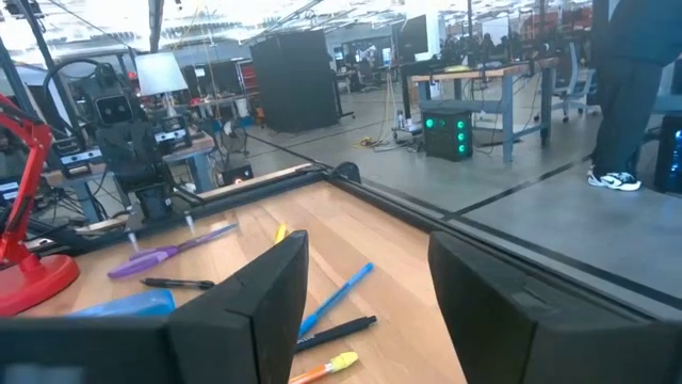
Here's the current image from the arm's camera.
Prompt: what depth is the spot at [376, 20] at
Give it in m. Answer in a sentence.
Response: I'd say 4.36 meters.

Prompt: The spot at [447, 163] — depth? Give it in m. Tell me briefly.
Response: 3.27 meters, roughly.

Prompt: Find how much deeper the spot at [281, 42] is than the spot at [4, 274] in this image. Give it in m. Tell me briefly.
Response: Approximately 3.72 meters.

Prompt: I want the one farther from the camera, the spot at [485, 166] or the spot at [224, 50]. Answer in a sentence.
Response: The farther one is the spot at [224, 50].

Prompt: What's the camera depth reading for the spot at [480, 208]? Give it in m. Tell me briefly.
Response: Estimated at 2.36 meters.

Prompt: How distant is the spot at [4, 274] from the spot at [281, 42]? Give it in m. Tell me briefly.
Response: Approximately 4.22 meters.

